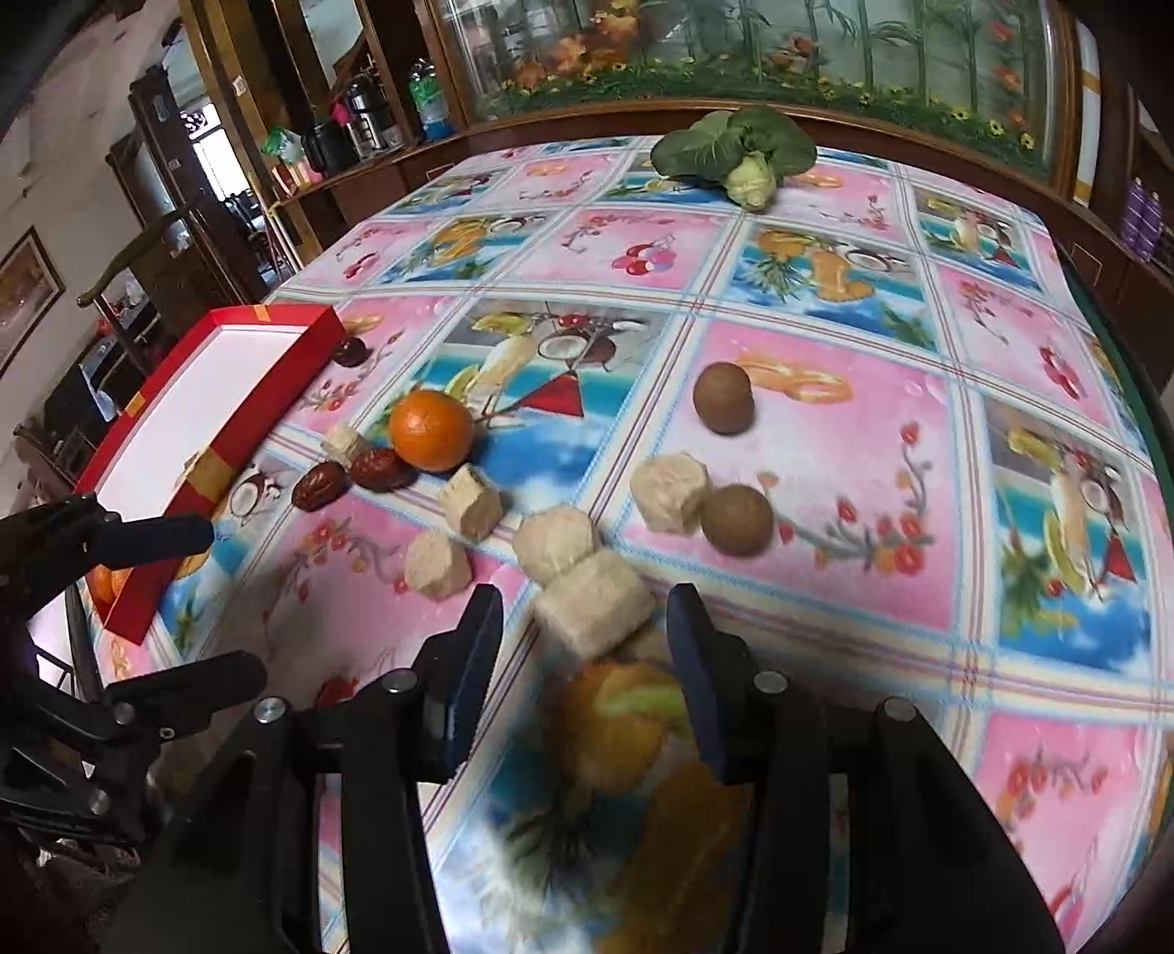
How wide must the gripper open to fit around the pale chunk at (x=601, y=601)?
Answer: 27 mm
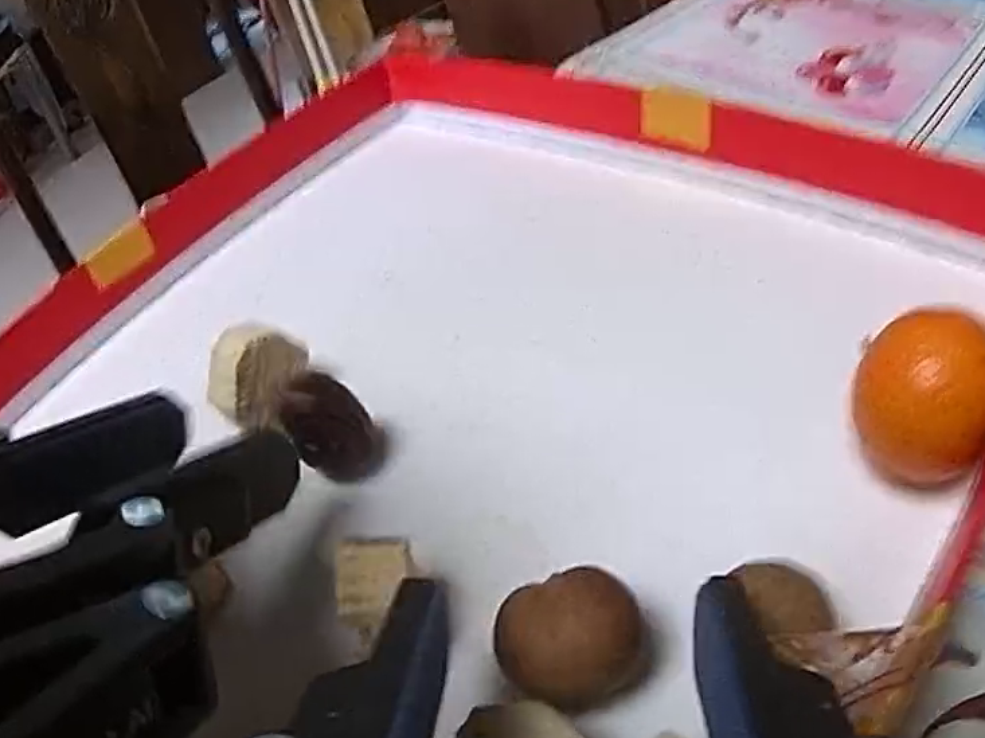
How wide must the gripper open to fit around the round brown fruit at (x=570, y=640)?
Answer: 25 mm
